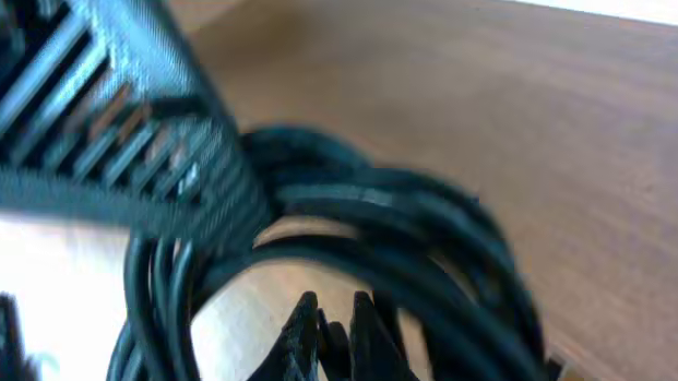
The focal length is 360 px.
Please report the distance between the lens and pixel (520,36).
452 mm
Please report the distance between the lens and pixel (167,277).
89 mm
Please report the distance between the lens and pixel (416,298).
85 mm
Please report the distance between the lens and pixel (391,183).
87 mm
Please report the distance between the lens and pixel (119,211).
72 mm
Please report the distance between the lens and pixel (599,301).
252 mm
